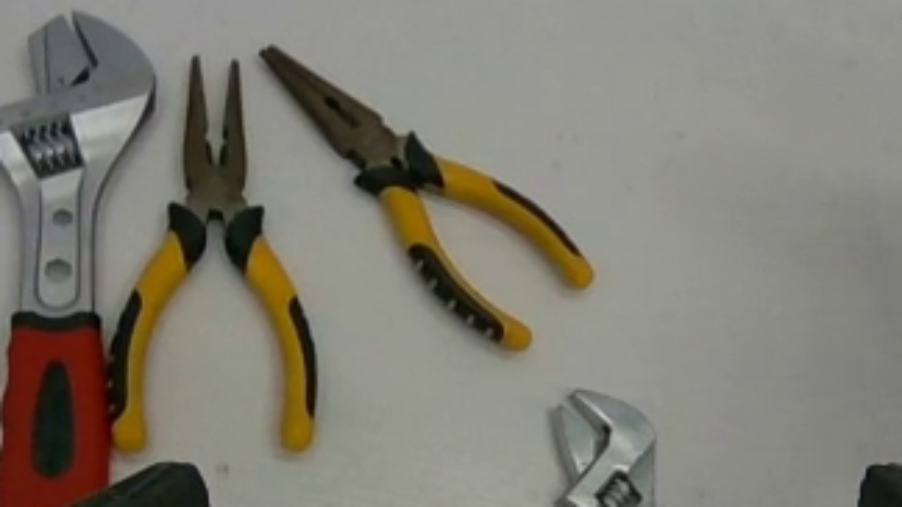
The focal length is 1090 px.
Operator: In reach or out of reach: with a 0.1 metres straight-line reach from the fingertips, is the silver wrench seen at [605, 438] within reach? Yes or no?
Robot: no
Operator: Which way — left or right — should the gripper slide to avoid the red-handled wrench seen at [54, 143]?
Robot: right
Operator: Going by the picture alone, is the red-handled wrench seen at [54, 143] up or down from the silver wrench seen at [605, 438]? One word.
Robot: up
